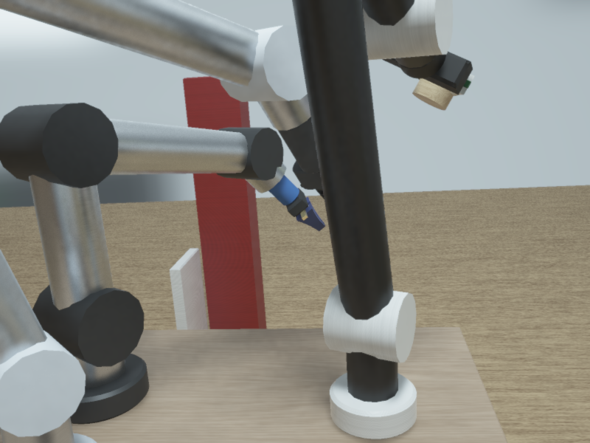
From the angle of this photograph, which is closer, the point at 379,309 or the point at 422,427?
the point at 379,309

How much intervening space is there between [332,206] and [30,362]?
301 mm

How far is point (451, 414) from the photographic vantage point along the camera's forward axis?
2.058 feet

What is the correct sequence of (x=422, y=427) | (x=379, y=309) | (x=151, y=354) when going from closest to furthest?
(x=379, y=309)
(x=422, y=427)
(x=151, y=354)

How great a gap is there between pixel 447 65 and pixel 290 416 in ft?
1.493

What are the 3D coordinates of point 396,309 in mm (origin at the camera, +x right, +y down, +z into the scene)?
(104, 91, 562)

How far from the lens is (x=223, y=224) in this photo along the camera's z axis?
1806mm

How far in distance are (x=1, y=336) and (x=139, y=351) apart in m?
0.378

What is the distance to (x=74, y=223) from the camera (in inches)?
24.33

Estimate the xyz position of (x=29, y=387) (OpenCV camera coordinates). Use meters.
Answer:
(-0.229, 0.144, 0.472)

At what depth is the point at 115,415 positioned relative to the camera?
659mm

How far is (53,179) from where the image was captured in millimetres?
589

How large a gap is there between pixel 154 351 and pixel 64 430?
0.307 meters

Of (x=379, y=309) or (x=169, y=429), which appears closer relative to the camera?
(x=379, y=309)

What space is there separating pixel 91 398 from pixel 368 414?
1.063 ft

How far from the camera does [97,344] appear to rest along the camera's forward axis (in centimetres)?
63.7

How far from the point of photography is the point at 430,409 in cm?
64.0

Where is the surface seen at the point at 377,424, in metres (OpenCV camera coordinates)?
(0.088, 0.216, 0.583)

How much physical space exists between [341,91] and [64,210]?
345 millimetres

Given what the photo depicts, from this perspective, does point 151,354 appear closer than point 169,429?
No

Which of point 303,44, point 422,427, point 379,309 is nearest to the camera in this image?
point 303,44

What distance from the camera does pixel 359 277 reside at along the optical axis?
0.548 metres

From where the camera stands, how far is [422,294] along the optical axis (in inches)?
99.21
